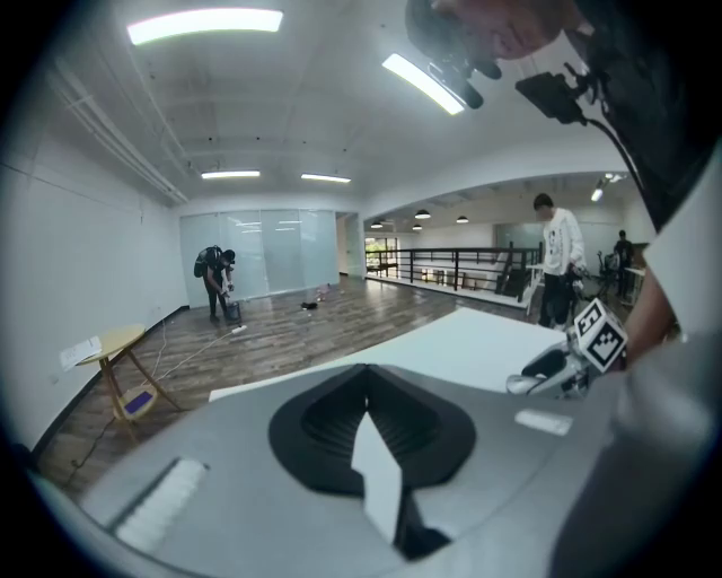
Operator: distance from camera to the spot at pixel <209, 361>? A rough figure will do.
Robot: That's 52 inches.
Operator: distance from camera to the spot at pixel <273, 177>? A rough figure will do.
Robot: That's 139 inches.
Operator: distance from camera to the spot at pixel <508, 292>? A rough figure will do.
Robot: That's 99 inches.
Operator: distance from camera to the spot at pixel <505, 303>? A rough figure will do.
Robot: That's 89 inches.
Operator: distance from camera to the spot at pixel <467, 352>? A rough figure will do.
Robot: That's 14 inches.
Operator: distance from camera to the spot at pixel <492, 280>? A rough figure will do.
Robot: That's 111 inches.
